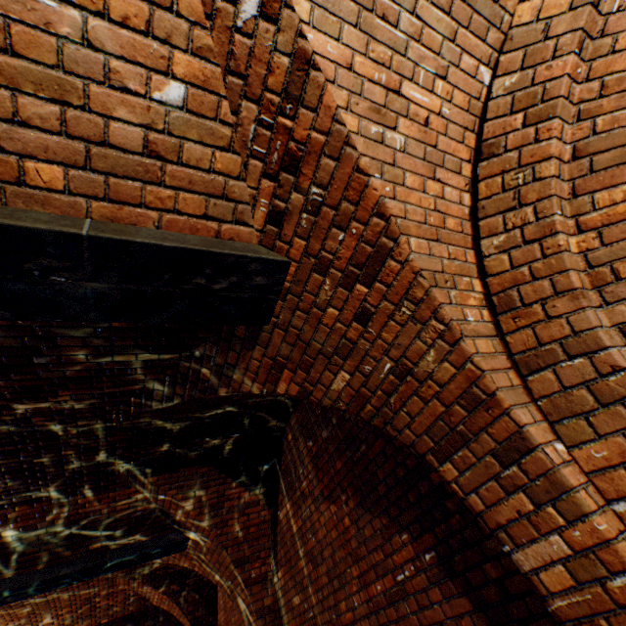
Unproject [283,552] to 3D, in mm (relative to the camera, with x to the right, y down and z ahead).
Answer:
(-418, 3352, 4387)

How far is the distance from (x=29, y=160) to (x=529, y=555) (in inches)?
114

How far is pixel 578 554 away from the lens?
1.32m

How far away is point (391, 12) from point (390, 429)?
7.60ft

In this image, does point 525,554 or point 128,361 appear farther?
point 128,361

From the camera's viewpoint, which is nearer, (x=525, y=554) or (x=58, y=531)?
(x=525, y=554)

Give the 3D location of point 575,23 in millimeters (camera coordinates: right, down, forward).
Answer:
(1262, -1389, 1504)

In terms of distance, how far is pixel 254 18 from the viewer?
137cm

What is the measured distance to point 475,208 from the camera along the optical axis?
2006 mm

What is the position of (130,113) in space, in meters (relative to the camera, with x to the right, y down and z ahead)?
(-0.83, -0.91, 1.43)

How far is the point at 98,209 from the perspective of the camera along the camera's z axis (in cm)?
155

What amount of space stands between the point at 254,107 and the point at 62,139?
87cm

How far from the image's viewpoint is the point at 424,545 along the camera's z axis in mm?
2287

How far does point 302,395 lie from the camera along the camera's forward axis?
8.11 feet

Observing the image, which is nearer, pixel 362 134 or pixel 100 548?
pixel 362 134

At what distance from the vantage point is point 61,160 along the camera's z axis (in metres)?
1.41

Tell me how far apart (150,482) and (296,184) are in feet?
13.5

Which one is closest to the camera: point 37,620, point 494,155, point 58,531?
point 494,155

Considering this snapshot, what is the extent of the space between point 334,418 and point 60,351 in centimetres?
249

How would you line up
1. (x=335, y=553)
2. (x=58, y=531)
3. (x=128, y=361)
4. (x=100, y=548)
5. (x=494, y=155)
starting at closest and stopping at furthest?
(x=494, y=155) < (x=128, y=361) < (x=335, y=553) < (x=58, y=531) < (x=100, y=548)

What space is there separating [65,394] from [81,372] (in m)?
0.40

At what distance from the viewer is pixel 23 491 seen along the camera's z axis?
132 inches

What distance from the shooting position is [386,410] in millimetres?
2051
